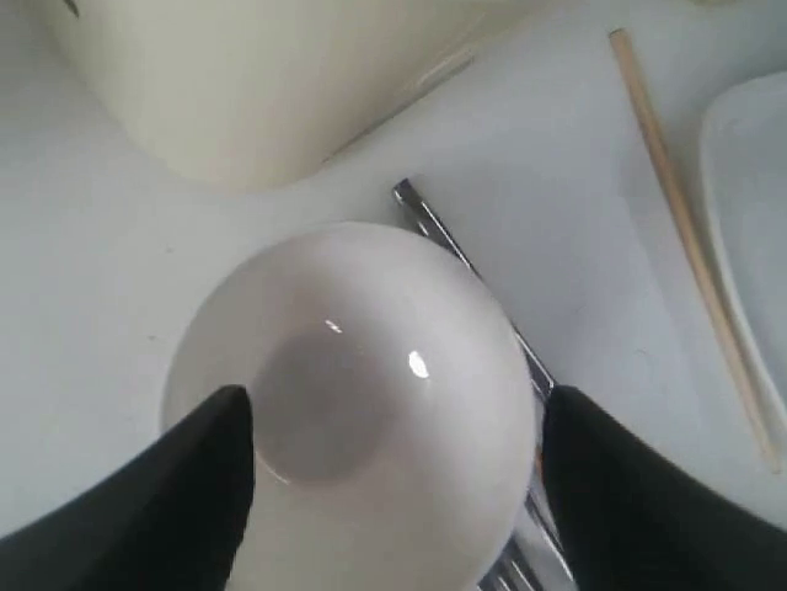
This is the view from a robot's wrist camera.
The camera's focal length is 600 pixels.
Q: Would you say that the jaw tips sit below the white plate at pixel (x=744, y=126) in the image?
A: yes
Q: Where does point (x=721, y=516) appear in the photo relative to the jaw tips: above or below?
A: below
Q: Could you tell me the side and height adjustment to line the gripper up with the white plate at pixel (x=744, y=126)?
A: right 7.9 inches, up 1.0 inches
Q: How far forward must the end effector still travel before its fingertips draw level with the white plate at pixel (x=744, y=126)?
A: 10.2 inches
